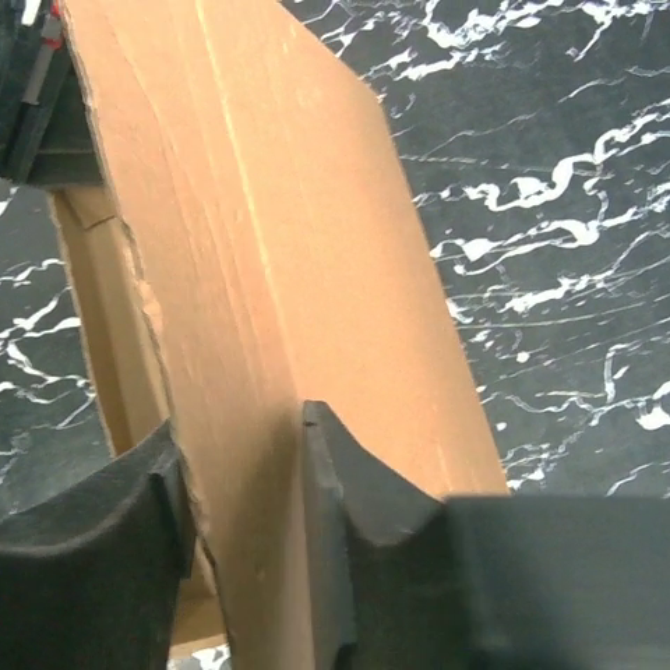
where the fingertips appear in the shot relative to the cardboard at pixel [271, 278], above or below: below
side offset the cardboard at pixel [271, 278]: right by 0.5 centimetres
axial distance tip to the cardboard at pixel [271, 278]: 2.3 centimetres
